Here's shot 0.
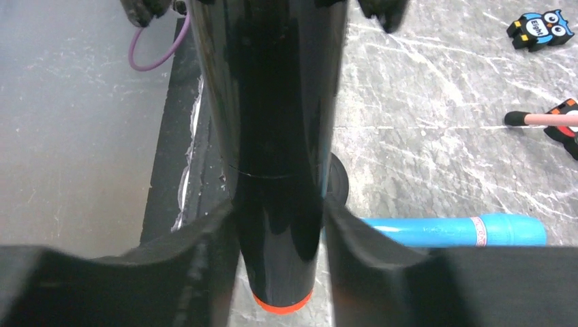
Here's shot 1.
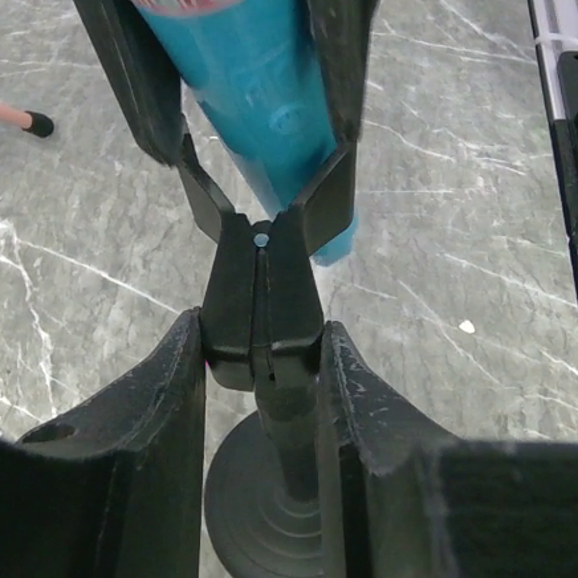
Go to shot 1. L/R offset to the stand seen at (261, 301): left 0.002 meters
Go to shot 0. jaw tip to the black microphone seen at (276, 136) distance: 0.074 meters
